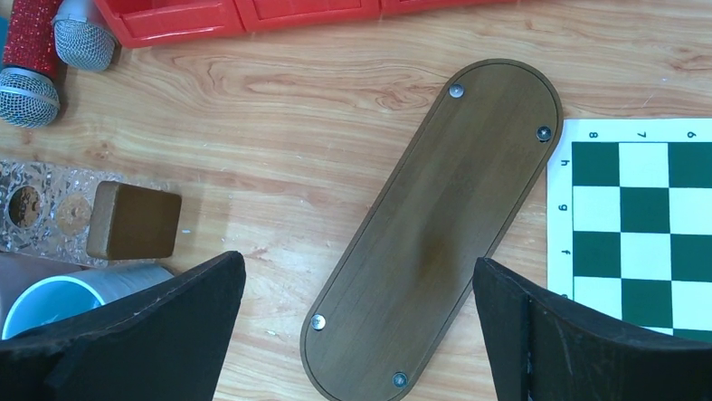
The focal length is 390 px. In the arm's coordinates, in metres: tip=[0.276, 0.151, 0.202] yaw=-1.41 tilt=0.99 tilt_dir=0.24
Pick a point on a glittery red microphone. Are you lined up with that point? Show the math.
Glittery red microphone: at (25, 99)
Going straight down, the gripper lands at: (392, 258)
Offset right in the image ~ -0.332 m
Offset up in the image ~ 0.145 m
Image right, in the arm's axes = (cos(yaw), sin(yaw)) = (cos(-1.41), sin(-1.41)) = (0.160, -0.987)
Image up, in the arm's axes = (-sin(yaw), cos(yaw)) = (0.987, 0.160)
Move = offset right * image right + offset up * image up = -0.332 * (0.160, -0.987) + 0.145 * (0.987, 0.160) = (0.090, 0.351) m
New position = tip + move = (0.276, 0.151) + (0.090, 0.351) = (0.366, 0.502) m
Distance to move = sqrt(0.090**2 + 0.351**2) = 0.362 m
Lined up (within 0.02 m)? 0.362 >= 0.02, so no
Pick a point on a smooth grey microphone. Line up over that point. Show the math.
Smooth grey microphone: at (84, 38)
Going straight down, the gripper lands at: (392, 258)
Offset right in the image ~ -0.276 m
Offset up in the image ~ 0.199 m
Image right, in the arm's axes = (cos(yaw), sin(yaw)) = (cos(-1.41), sin(-1.41)) = (0.160, -0.987)
Image up, in the arm's axes = (-sin(yaw), cos(yaw)) = (0.987, 0.160)
Move = offset right * image right + offset up * image up = -0.276 * (0.160, -0.987) + 0.199 * (0.987, 0.160) = (0.152, 0.304) m
New position = tip + move = (0.276, 0.151) + (0.152, 0.304) = (0.428, 0.455) m
Distance to move = sqrt(0.152**2 + 0.304**2) = 0.340 m
Lined up already (within 0.02 m)? 0.340 >= 0.02, so no
